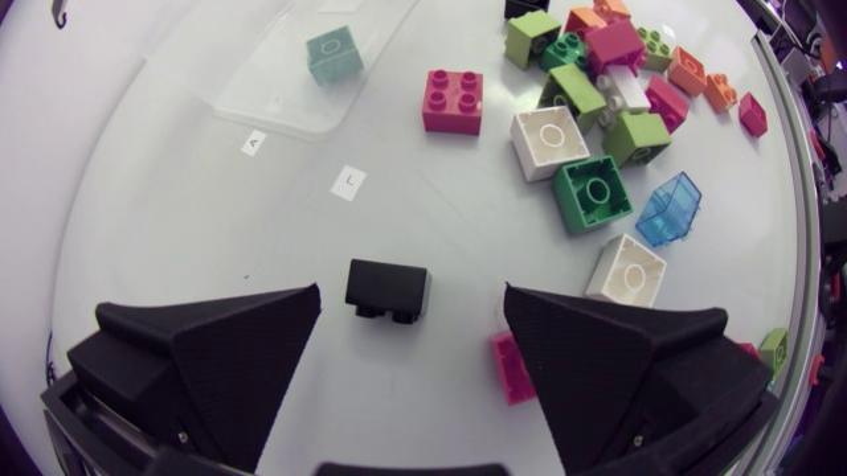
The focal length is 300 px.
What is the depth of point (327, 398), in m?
0.134
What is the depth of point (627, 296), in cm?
10.9
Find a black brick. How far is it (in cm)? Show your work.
Position in the image: (388, 290)
Opposite edges: (347, 287), (428, 297)
Span in pixels = sqrt((428 - 347)^2 + (297 - 287)^2) = 82 px
Physical span ≈ 3.3 cm
Distance from the camera = focal length * physical span / span in pixels = 300 * 3.3 / 82 = 12.1 cm
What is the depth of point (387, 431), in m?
0.125
